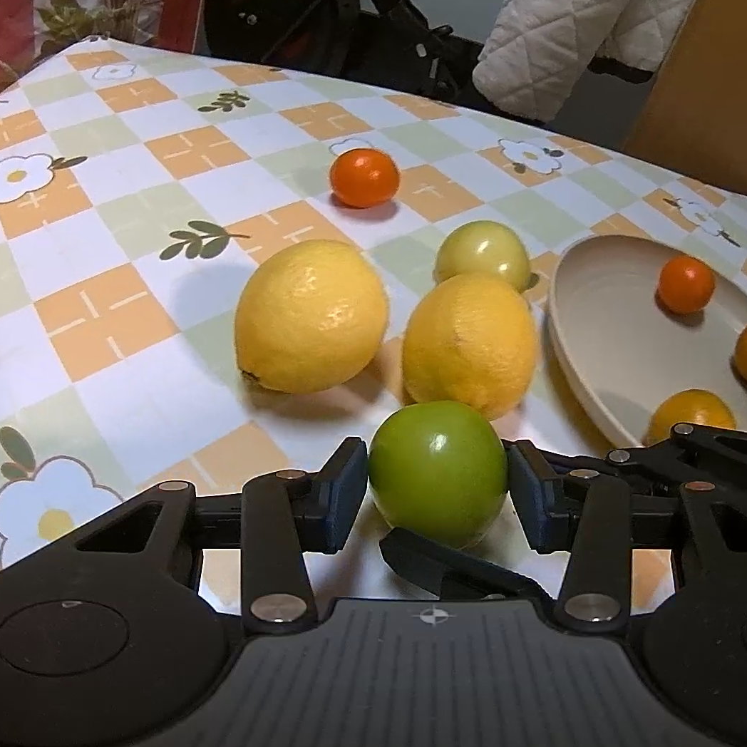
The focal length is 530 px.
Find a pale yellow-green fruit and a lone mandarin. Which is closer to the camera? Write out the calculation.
Pale yellow-green fruit: pixel (482, 253), depth ≈ 24.5 cm
Lone mandarin: pixel (364, 176), depth ≈ 28.9 cm
Comparison: 24.5 < 28.9
Closer to the camera: pale yellow-green fruit
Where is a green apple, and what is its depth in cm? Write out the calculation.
Pixel: (438, 471)
Opposite edges: (416, 532), (463, 403)
Span in the image = √((463 - 416)² + (532 - 403)²) = 137 px
True span ≈ 4.0 cm
Depth = focal length × true span / span in the image = 530 × 4.0 / 137 = 15.5 cm
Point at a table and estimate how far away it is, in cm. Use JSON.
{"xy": [90, 241], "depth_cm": 22.9}
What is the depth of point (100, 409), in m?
0.176
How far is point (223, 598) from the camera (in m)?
0.145
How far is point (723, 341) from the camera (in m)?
0.315
